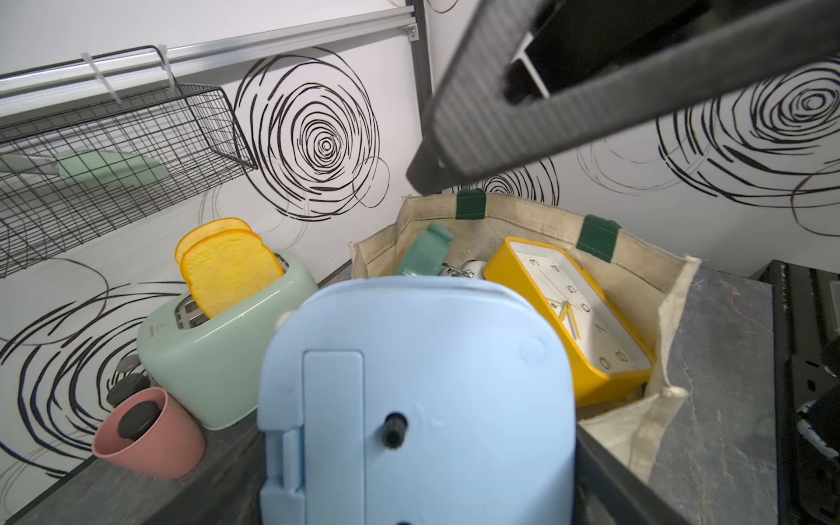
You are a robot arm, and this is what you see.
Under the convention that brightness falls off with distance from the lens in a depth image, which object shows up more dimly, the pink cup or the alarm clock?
the pink cup
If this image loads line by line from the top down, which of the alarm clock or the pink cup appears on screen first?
the alarm clock
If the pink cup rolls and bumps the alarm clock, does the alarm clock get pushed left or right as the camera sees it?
right
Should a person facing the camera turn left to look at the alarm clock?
yes
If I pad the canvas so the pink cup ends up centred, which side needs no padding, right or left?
right
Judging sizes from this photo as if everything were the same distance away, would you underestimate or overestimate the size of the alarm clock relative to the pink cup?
overestimate
